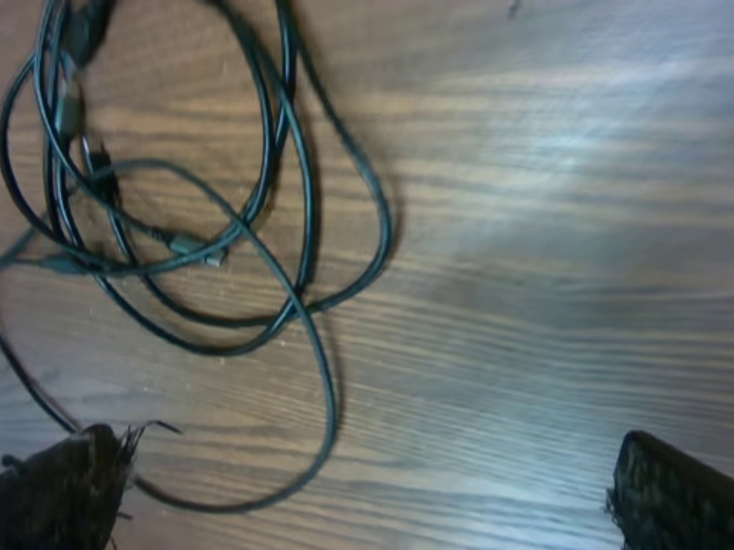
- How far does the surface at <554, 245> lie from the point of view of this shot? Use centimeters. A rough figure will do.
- 18 cm
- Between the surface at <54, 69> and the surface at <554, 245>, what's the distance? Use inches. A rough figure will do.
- 11 in
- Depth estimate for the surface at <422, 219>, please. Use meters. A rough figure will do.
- 0.20 m
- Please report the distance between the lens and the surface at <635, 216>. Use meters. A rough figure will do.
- 0.17 m
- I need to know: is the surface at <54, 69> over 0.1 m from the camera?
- Yes
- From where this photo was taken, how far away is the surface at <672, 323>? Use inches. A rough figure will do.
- 7 in
